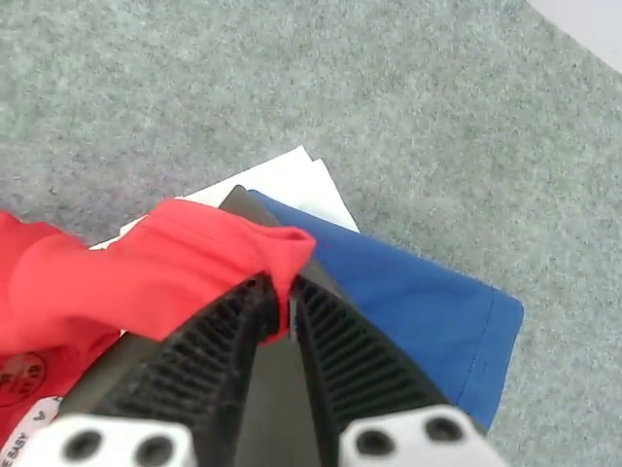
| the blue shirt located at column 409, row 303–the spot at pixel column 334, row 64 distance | 5 inches |
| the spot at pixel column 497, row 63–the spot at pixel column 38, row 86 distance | 10 inches |
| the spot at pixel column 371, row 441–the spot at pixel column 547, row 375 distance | 11 inches |
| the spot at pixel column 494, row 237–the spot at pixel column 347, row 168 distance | 4 inches |
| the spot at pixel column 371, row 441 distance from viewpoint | 3 inches |
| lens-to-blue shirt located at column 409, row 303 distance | 9 inches |
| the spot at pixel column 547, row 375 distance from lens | 12 inches |
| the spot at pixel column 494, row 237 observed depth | 11 inches |
